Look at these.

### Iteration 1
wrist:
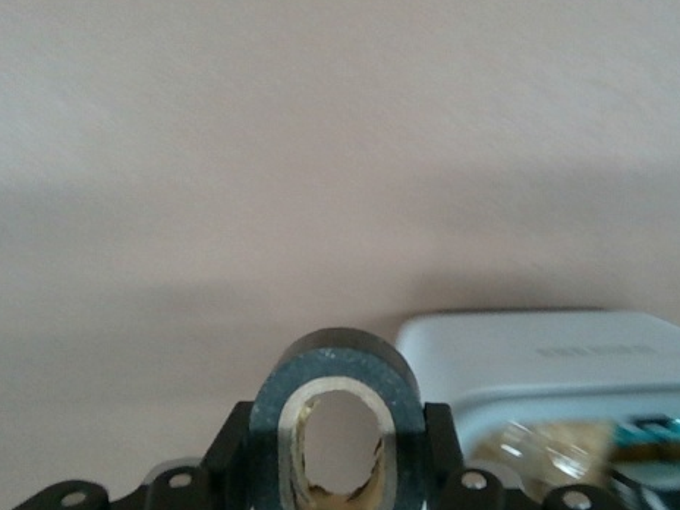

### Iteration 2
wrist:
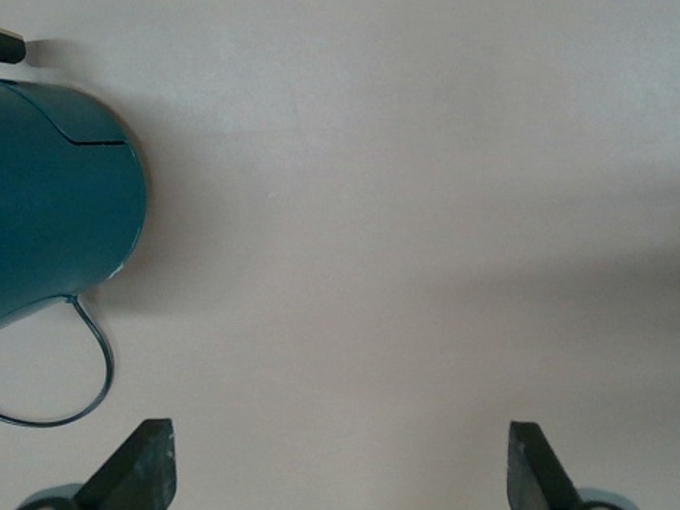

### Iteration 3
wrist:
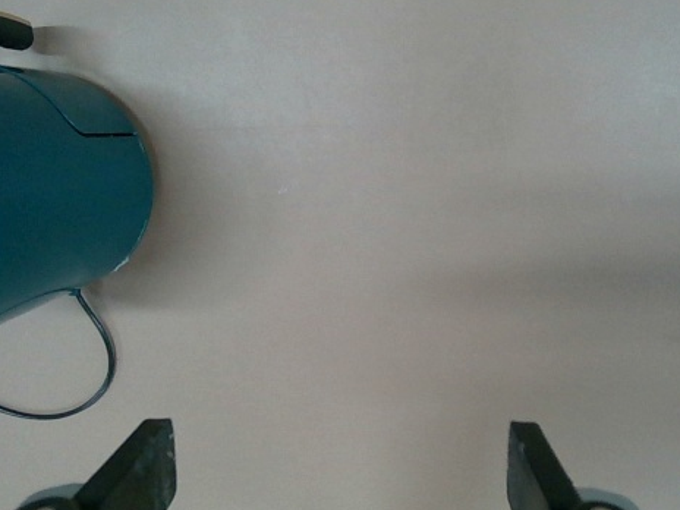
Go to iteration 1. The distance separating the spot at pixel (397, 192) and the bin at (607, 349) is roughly 12 centimetres.
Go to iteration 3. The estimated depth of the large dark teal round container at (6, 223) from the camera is 38 centimetres.
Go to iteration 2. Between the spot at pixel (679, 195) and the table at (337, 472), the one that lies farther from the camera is the table at (337, 472).
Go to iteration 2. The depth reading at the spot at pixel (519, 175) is 60 centimetres.
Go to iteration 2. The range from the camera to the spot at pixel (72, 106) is 55 centimetres.
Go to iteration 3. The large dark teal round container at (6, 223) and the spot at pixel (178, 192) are 25 centimetres apart.
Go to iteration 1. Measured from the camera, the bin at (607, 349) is 23 centimetres away.
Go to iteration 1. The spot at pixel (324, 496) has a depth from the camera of 15 centimetres.
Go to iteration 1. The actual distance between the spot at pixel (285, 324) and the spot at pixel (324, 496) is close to 15 centimetres.
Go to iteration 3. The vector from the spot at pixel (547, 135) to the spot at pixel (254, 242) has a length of 33 centimetres.
